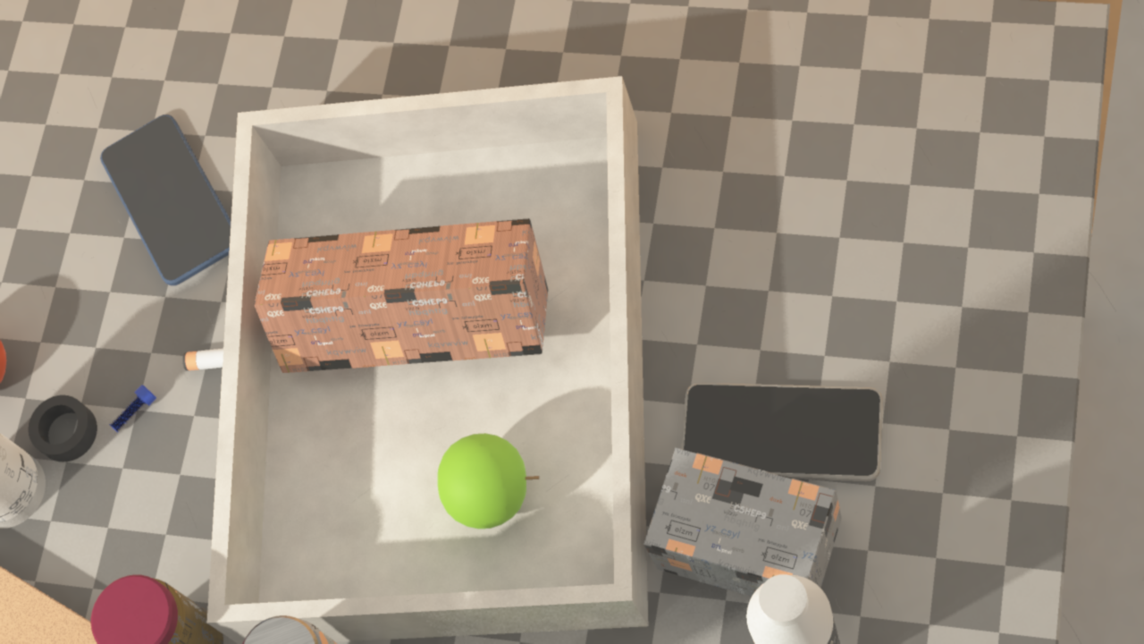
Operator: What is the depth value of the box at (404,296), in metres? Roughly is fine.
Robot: 1.5 m.
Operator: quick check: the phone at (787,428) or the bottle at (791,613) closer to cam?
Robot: The bottle.
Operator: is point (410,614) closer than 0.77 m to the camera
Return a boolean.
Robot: False
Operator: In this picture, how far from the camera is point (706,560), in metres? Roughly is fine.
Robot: 1.4 m.
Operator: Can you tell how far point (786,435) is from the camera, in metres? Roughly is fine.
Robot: 1.5 m.
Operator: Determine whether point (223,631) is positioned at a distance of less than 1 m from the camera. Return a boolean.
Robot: False
